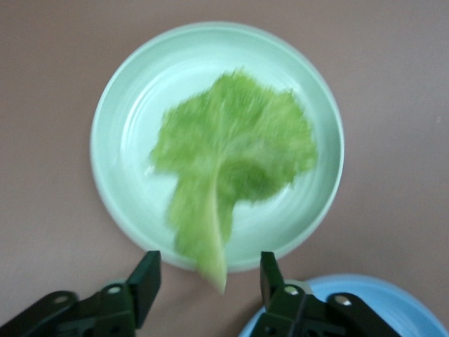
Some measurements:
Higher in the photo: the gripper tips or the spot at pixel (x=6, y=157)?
The spot at pixel (x=6, y=157).
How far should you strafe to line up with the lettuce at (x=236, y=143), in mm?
18 millimeters to the right.
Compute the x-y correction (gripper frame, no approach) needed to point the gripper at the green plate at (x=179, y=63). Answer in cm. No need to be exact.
3 centimeters to the left; 15 centimeters up.
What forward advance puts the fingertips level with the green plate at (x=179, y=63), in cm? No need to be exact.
8 centimeters.
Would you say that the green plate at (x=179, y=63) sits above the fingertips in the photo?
Yes.
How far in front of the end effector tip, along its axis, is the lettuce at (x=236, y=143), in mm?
65 millimeters.
